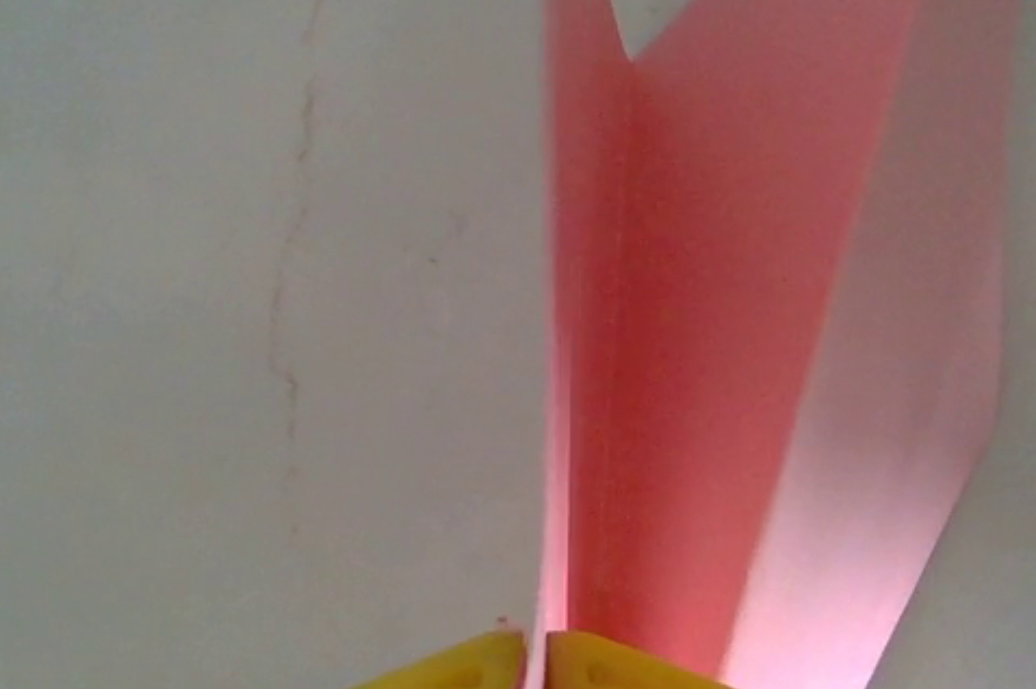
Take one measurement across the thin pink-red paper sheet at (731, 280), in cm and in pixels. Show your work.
Actual size ≈ 7.4 cm
Edges: (555, 279), (997, 282)
Size in the image = sqrt((997 - 555)^2 + (282 - 279)^2) = 442 px
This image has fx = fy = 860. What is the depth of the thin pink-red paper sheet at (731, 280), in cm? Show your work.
Distance = focal length * actual size / size in the image = 860 * 7.4 / 442 = 14.4 cm
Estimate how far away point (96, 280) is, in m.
0.22
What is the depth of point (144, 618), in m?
0.20
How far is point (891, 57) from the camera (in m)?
0.14
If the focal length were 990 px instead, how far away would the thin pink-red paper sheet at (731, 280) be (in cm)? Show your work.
Distance = focal length * actual size / size in the image = 990 * 7.4 / 442 = 16.6 cm
